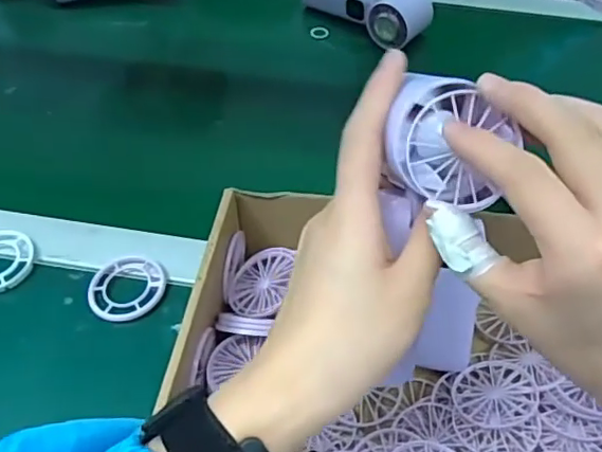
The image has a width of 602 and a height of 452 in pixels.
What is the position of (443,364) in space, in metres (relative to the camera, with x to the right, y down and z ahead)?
(0.094, 0.089, 0.386)

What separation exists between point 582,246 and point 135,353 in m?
0.314

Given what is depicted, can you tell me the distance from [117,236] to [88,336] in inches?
3.48

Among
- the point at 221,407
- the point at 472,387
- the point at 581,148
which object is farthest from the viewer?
the point at 472,387

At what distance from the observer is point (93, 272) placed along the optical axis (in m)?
0.465

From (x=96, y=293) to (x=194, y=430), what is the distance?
9.23 inches

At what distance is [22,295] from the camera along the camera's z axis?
459mm

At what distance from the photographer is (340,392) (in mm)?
246

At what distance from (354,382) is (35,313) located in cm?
28.8

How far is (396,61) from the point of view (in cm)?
26.3

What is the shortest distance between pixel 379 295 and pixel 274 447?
2.83 inches

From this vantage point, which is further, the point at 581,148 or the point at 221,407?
the point at 221,407

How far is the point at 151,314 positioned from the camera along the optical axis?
1.450ft

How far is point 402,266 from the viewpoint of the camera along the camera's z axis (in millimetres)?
259

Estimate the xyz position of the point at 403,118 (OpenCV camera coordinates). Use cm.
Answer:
(4.5, -4.7, 25.5)

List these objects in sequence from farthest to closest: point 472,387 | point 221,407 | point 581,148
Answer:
point 472,387, point 221,407, point 581,148

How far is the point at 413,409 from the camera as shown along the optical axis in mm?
372

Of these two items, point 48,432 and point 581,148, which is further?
point 48,432

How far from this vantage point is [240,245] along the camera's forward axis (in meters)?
0.431

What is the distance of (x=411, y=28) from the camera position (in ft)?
2.061

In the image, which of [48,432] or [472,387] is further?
[472,387]

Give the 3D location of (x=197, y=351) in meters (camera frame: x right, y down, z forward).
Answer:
(-0.058, 0.072, 0.355)

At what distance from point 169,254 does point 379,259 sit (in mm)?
251
